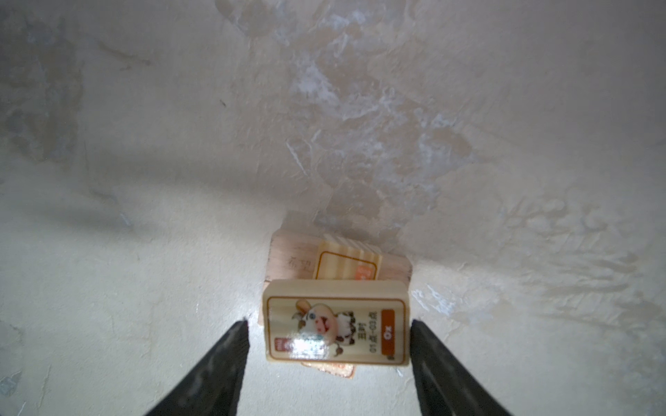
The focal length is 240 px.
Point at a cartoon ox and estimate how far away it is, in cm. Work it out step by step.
Position in the image: (327, 324)
Edges: (298, 321), (353, 336)
Size in pixels = sqrt((353 - 298)**2 + (336 - 321)**2) = 57 px
Actual size ~ 2.3 cm
Distance from the camera = focal length * actual size / size in pixels = 240 * 2.3 / 57 = 9.7 cm
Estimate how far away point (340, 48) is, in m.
0.124
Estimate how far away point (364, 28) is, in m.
0.122
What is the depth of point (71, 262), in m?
0.154
